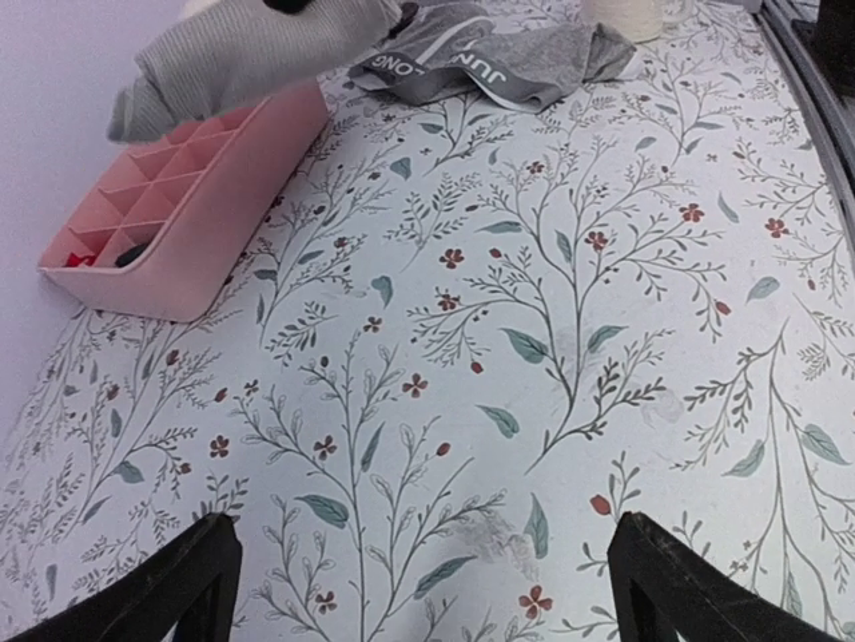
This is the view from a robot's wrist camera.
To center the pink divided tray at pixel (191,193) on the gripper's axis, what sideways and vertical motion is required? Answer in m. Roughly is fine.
Shift 0.17 metres to the left and 0.04 metres up.
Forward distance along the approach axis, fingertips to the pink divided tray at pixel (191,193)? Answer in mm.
Roughly 245 millimetres.
